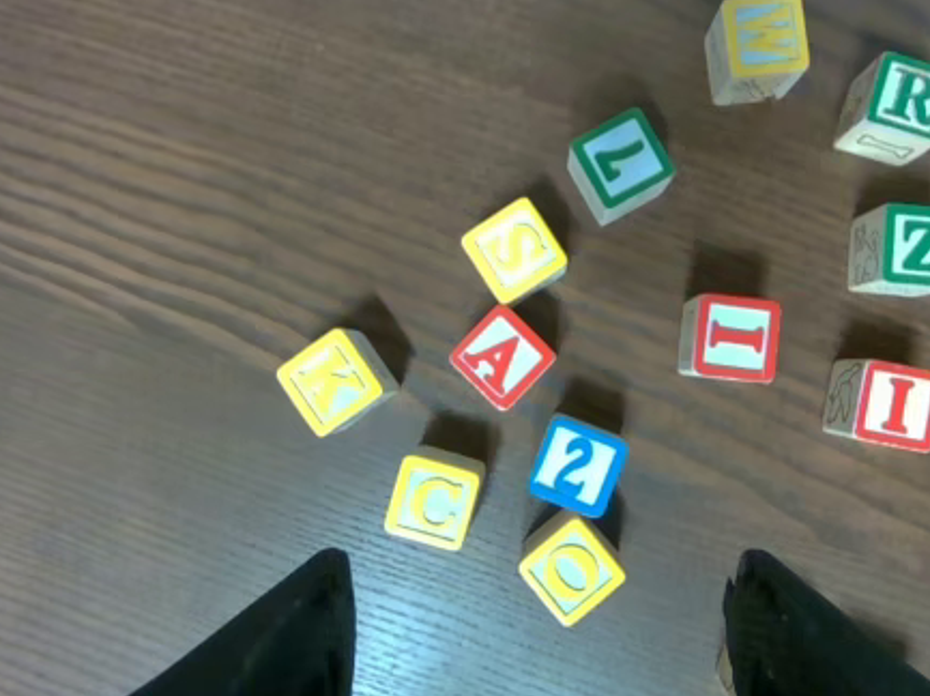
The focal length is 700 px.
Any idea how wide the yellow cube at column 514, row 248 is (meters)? I'd put it at 0.03 m.
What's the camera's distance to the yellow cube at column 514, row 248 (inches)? About 10 in from the camera.
